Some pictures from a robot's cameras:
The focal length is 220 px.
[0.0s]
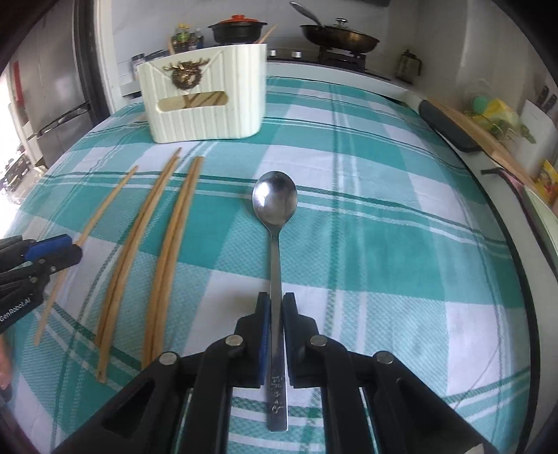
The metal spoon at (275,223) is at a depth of 16.3 centimeters.
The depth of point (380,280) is 13.8 centimeters.
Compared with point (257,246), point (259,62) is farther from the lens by 3.5 centimeters.
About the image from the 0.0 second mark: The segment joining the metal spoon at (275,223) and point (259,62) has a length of 20.2 centimeters.
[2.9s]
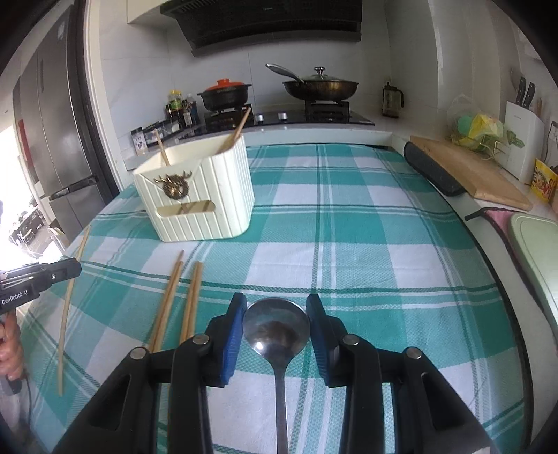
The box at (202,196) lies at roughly 26.4 centimeters from the camera.
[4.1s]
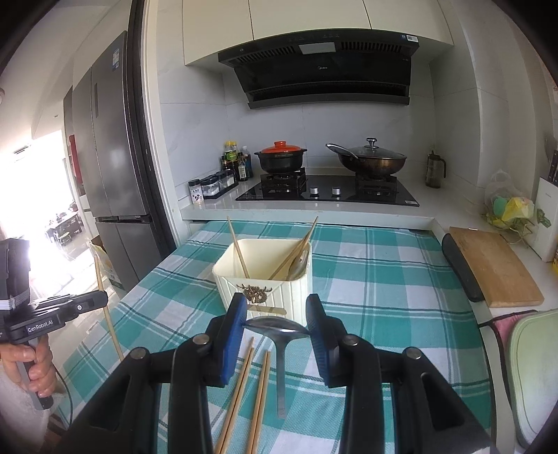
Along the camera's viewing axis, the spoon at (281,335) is 10.5 centimeters out.
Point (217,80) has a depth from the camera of 100.4 centimeters.
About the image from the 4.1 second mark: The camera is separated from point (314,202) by 78.8 centimeters.
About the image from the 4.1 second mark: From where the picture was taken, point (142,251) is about 109.3 centimeters away.
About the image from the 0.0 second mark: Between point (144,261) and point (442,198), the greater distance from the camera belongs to point (442,198).
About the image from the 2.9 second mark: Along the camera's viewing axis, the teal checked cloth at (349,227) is 30.0 centimeters out.
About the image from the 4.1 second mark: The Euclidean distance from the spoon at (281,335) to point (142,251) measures 126.3 centimeters.
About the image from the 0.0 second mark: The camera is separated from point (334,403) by 4.4 centimeters.
